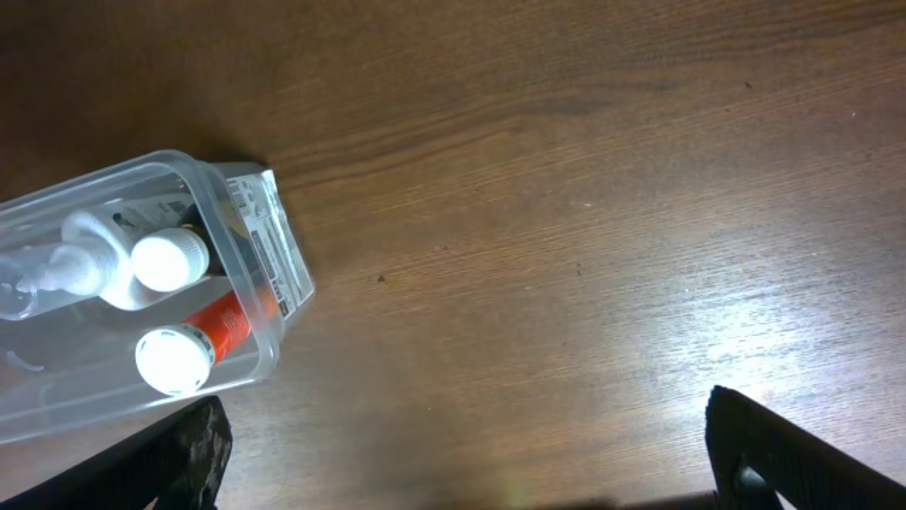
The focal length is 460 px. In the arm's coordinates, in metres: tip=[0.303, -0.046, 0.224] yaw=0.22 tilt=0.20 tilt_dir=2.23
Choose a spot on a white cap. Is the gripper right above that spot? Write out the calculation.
White cap: pixel (171, 257)
Going straight down, the gripper lands at: (480, 222)
Offset right in the image ≈ -0.146 m
Offset up in the image ≈ 0.001 m
Image right, in the arm's axes = (cos(yaw), sin(yaw)) = (cos(0.22), sin(0.22)) = (0.976, 0.218)
Image up, in the arm's axes = (-sin(yaw), cos(yaw)) = (-0.218, 0.976)
Move = offset right × image right + offset up × image up = -0.146 × (0.976, 0.218) + 0.001 × (-0.218, 0.976) = (-0.143, -0.031) m
Target = tip + move = (0.303, -0.046) + (-0.143, -0.031) = (0.160, -0.077) m
Distance to move = √((-0.143)² + (-0.031)²) = 0.146 m
Lined up (within 0.02 m)? 0.146 ≥ 0.02, so no
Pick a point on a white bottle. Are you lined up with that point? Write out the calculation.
White bottle: pixel (74, 269)
Going straight down, the gripper lands at: (480, 222)
Offset right in the image ≈ -0.194 m
Offset up in the image ≈ -0.005 m
Image right, in the arm's axes = (cos(yaw), sin(yaw)) = (cos(0.22), sin(0.22)) = (0.976, 0.218)
Image up, in the arm's axes = (-sin(yaw), cos(yaw)) = (-0.218, 0.976)
Move = offset right × image right + offset up × image up = -0.194 × (0.976, 0.218) + (-0.005) × (-0.218, 0.976) = (-0.188, -0.047) m
Target = tip + move = (0.303, -0.046) + (-0.188, -0.047) = (0.115, -0.093) m
Distance to move = √((-0.188)² + (-0.047)²) = 0.194 m
Lined up (within 0.02 m)? 0.194 ≥ 0.02, so no
